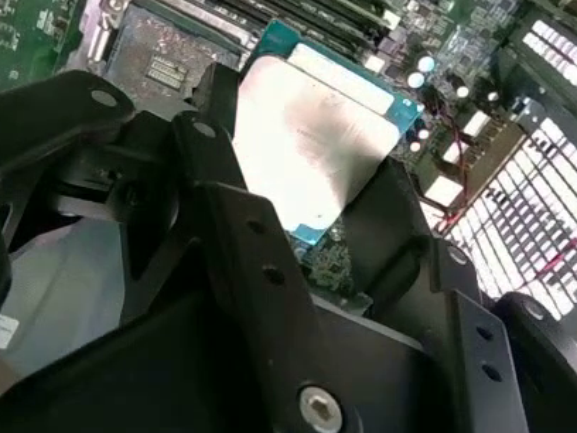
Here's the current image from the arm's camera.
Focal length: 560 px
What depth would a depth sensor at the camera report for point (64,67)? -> About 28.0 centimeters
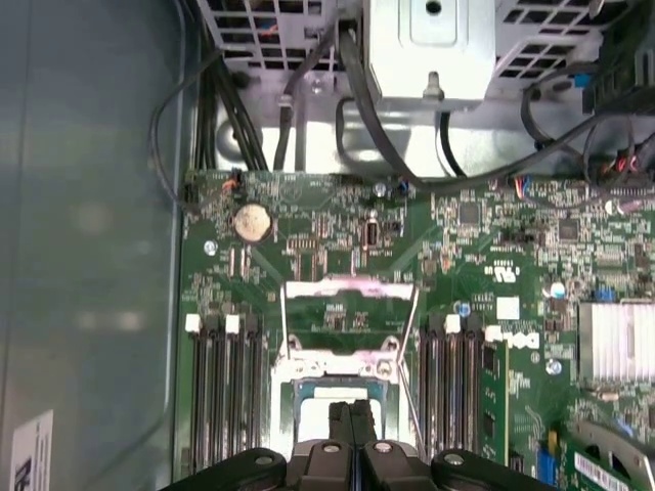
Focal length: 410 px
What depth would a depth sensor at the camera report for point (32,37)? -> About 11.3 centimeters
